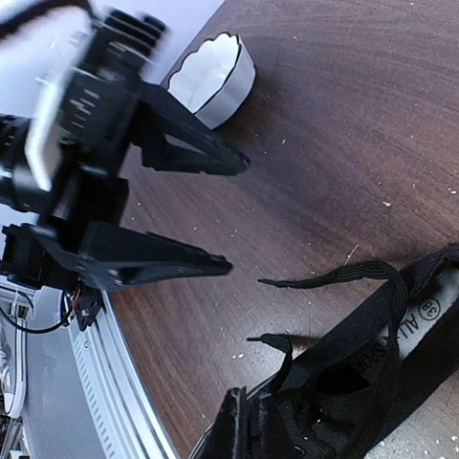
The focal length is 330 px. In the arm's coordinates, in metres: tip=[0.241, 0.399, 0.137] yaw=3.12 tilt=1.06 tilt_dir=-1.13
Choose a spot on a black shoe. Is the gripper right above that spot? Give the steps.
Black shoe: at (336, 401)
Spot straight below the gripper: (350, 388)
Offset right in the image ≈ -0.002 m
Offset up in the image ≈ -0.005 m
Image right, in the arm's axes = (cos(yaw), sin(yaw)) = (cos(3.12), sin(3.12)) = (-1.000, 0.022)
Image up, in the arm's axes = (-sin(yaw), cos(yaw)) = (-0.022, -1.000)
Move = offset right × image right + offset up × image up = -0.002 × (-1.000, 0.022) + (-0.005) × (-0.022, -1.000) = (0.002, 0.005) m
New position = tip + move = (0.241, 0.399) + (0.002, 0.005) = (0.243, 0.404) m
Distance to move = √(0.002² + 0.005²) = 0.005 m
Lined up (within 0.02 m)? 0.005 < 0.02, so yes
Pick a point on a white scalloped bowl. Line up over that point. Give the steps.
White scalloped bowl: at (197, 85)
Spot straight below the gripper: (350, 388)
Offset right in the image ≈ -0.149 m
Offset up in the image ≈ 0.364 m
Image right, in the arm's axes = (cos(yaw), sin(yaw)) = (cos(3.12), sin(3.12)) = (-1.000, 0.022)
Image up, in the arm's axes = (-sin(yaw), cos(yaw)) = (-0.022, -1.000)
Move = offset right × image right + offset up × image up = -0.149 × (-1.000, 0.022) + 0.364 × (-0.022, -1.000) = (0.141, -0.367) m
New position = tip + move = (0.241, 0.399) + (0.141, -0.367) = (0.382, 0.032) m
Distance to move = √(0.141² + (-0.367)²) = 0.393 m
Already lined up (within 0.02 m)? 0.393 ≥ 0.02, so no
